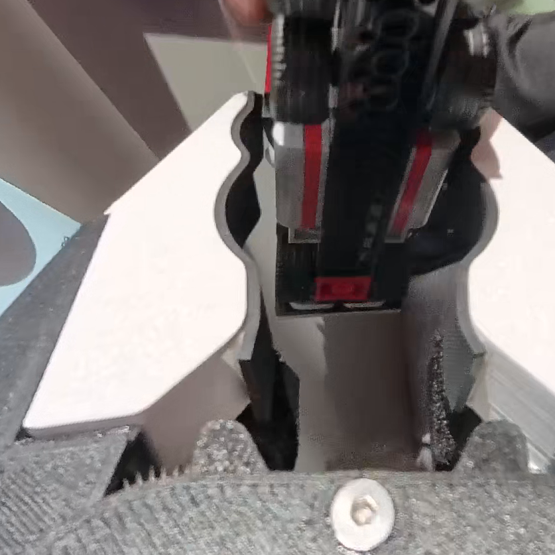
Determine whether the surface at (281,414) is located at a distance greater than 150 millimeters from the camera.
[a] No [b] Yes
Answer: b
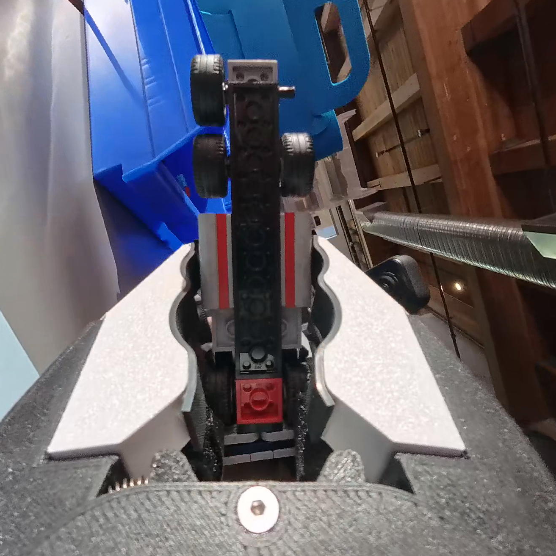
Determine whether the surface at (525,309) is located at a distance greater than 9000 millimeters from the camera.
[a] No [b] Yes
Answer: a
